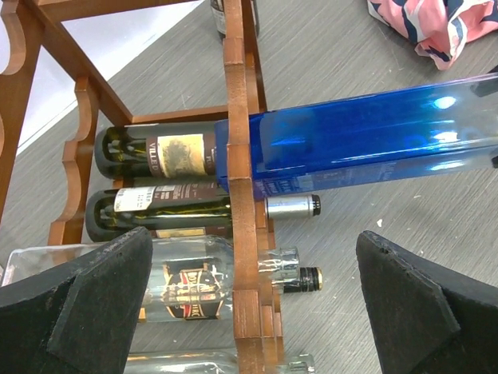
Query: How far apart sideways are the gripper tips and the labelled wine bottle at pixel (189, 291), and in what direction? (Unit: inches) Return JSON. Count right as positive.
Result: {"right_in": -2.7}
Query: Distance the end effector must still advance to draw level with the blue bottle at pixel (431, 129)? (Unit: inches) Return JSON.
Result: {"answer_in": 4.7}
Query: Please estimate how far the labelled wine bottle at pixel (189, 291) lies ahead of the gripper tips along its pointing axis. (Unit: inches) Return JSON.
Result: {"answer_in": 2.7}
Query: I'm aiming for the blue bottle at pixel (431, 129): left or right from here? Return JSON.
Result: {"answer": "right"}
